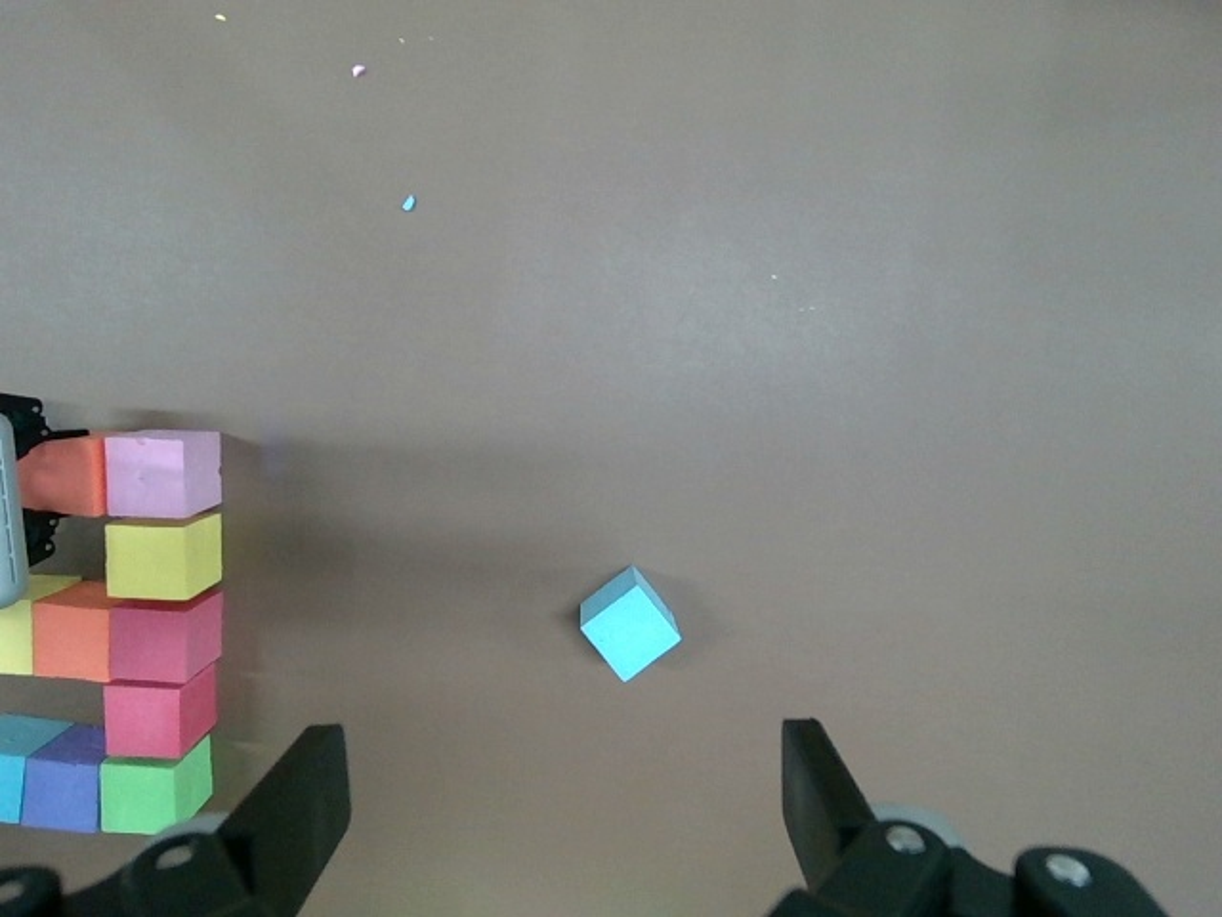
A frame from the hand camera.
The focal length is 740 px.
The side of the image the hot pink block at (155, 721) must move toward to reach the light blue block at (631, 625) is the right.
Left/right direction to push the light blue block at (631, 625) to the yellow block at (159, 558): left.
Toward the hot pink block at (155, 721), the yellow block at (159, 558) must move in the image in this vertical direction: down.
